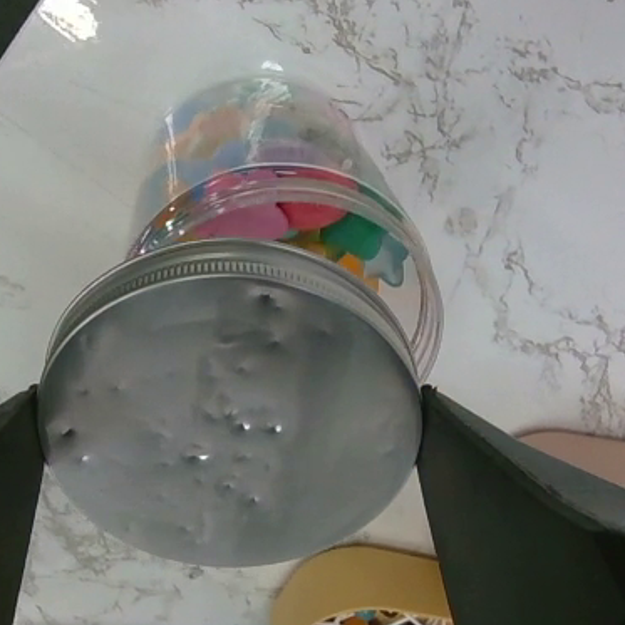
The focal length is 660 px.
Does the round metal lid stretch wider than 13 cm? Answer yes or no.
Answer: no
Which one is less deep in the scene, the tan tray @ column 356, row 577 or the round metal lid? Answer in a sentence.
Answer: From the camera's viewpoint, the closer of the tan tray @ column 356, row 577 and the round metal lid is the round metal lid.
